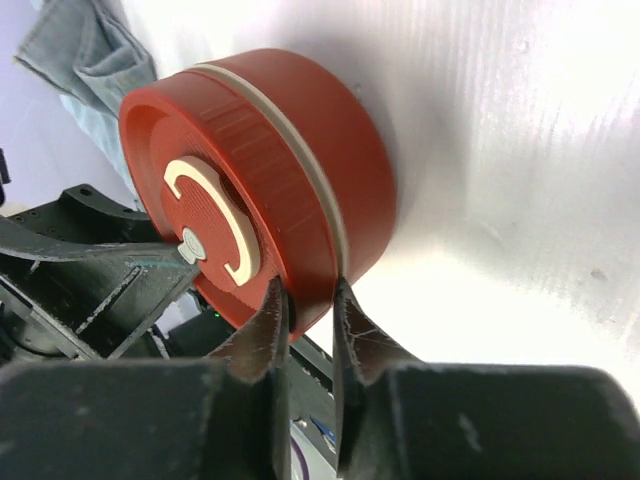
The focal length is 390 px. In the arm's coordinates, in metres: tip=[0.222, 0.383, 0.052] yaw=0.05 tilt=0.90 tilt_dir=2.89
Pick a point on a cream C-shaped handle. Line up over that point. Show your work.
Cream C-shaped handle: pixel (190, 167)
Spot straight below the gripper: (367, 255)
Gap right in the image ≈ -0.041 m
Gap up in the image ≈ 0.041 m
Image right, in the arm's axes = (cos(yaw), sin(yaw)) = (cos(0.05), sin(0.05)) = (0.999, 0.050)
Image up, in the arm's axes = (-sin(yaw), cos(yaw)) = (-0.050, 0.999)
Move = gap right · image right + gap up · image up = -0.041 · (0.999, 0.050) + 0.041 · (-0.050, 0.999) = (-0.043, 0.039) m
Goal = tip + move = (0.222, 0.383) + (-0.043, 0.039) = (0.179, 0.422) m
Distance to move = √((-0.043)² + 0.039²) = 0.058 m
Lined up before the move (within 0.02 m)? 0.058 ≥ 0.02, so no
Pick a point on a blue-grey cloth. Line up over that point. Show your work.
Blue-grey cloth: pixel (76, 47)
Spot straight below the gripper: (367, 255)
Gap right in the image ≈ -0.311 m
Gap up in the image ≈ 0.038 m
Image right, in the arm's axes = (cos(yaw), sin(yaw)) = (cos(0.05), sin(0.05)) = (0.999, 0.050)
Image up, in the arm's axes = (-sin(yaw), cos(yaw)) = (-0.050, 0.999)
Move = gap right · image right + gap up · image up = -0.311 · (0.999, 0.050) + 0.038 · (-0.050, 0.999) = (-0.313, 0.022) m
Goal = tip + move = (0.222, 0.383) + (-0.313, 0.022) = (-0.091, 0.405) m
Distance to move = √((-0.313)² + 0.022²) = 0.314 m
Lined up before the move (within 0.02 m)? 0.314 ≥ 0.02, so no
